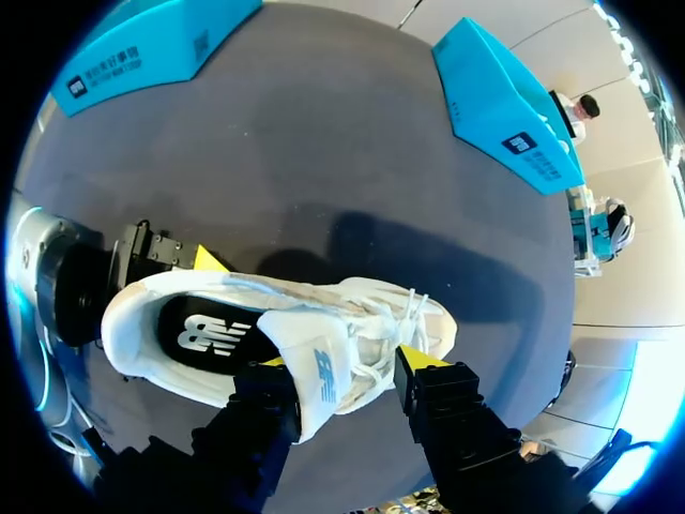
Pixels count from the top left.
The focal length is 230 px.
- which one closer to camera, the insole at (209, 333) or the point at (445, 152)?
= insole at (209, 333)
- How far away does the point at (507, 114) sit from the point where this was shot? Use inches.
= 8.5
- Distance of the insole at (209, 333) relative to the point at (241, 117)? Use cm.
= 22.5
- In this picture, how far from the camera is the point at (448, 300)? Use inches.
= 10.7
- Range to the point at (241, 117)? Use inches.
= 7.5
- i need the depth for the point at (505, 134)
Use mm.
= 263
